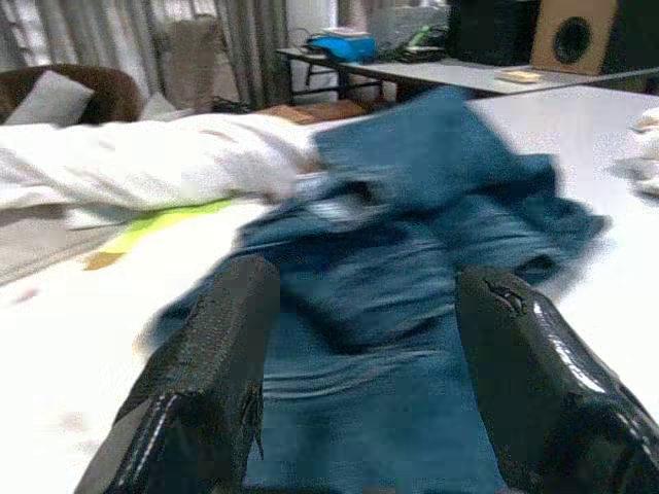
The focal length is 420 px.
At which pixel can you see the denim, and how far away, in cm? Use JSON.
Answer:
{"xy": [412, 268], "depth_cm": 20.6}

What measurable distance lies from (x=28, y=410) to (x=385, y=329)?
161 millimetres

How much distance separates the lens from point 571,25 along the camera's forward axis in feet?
3.441

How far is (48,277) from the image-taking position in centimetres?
29.2

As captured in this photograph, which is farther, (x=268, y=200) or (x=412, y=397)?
(x=268, y=200)

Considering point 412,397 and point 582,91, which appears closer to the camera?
point 412,397

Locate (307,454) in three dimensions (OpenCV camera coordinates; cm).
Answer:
(-1.0, 8.3, 16.7)

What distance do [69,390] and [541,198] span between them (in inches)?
12.38

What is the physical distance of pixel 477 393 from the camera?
0.291 ft

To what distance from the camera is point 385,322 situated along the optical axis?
0.195 meters

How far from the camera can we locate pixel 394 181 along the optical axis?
21.1 centimetres

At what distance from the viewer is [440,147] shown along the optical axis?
23.7 cm

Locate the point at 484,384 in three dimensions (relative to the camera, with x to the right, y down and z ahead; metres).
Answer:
(0.031, 0.028, 0.085)

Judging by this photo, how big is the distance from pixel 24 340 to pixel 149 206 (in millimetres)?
146

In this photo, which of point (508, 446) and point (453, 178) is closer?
point (508, 446)

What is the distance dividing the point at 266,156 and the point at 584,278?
0.877 feet

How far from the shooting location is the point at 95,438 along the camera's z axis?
176 mm

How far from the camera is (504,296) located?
7.9 centimetres
